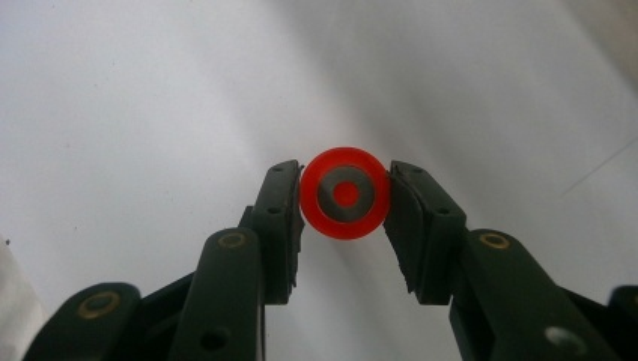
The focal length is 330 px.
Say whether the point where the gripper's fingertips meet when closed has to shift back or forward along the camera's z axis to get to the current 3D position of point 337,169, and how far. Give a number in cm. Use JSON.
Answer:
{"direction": "back", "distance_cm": 2.8}

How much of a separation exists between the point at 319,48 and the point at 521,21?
0.09 m

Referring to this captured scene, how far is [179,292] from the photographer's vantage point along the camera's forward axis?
0.06 metres

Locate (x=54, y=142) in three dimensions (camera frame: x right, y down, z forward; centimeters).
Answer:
(-11.9, -1.7, 14.7)

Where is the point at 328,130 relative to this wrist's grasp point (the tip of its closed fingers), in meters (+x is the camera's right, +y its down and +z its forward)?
(-0.004, -0.029, 0.034)

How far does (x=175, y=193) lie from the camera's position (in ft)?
0.47

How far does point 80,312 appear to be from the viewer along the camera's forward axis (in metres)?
0.05

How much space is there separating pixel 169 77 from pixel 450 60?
129 millimetres

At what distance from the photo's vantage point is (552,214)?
141 millimetres

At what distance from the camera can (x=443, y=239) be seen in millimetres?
71

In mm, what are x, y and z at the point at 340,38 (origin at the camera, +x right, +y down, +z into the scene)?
(10, -65, 150)

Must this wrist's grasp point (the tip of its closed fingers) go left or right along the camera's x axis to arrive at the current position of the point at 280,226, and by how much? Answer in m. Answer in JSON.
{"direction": "left", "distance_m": 0.017}

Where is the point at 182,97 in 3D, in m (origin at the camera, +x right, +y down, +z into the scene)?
(-0.062, -0.038, 0.148)

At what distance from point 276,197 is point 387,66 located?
9.8 cm

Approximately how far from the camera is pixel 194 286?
0.06 metres

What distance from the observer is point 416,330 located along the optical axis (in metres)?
0.14

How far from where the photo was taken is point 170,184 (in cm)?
14.4

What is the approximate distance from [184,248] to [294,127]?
0.07 metres

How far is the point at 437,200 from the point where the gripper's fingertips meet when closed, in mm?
41

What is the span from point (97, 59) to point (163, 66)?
0.103ft

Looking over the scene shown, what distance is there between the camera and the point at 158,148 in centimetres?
14.6

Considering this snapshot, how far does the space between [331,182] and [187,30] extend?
11.6cm
